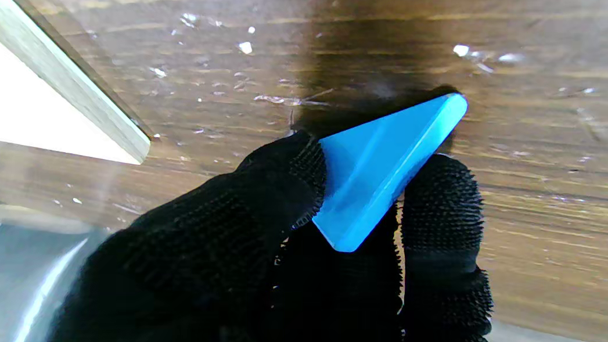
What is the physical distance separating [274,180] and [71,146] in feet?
0.378

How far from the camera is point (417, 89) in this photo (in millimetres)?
72

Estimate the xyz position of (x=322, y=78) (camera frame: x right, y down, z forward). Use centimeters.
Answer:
(0.4, -2.2, 7.6)

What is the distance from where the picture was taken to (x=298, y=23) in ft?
0.208

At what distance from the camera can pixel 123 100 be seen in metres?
0.109

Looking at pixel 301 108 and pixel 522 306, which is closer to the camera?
pixel 301 108

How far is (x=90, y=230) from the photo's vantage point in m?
0.471

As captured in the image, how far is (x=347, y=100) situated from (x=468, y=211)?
0.043m

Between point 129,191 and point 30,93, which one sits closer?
point 30,93

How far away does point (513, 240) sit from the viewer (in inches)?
5.15

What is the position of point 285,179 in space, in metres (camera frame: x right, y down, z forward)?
(-0.005, 0.002, 0.081)

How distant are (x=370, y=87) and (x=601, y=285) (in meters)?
0.164

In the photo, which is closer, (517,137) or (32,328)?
(517,137)

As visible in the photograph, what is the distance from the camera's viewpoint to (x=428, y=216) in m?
0.087

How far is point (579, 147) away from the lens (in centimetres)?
7.5

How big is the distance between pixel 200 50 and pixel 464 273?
94 mm

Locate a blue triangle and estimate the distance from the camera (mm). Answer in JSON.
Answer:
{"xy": [383, 167], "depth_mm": 90}

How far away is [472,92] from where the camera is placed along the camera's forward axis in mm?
68
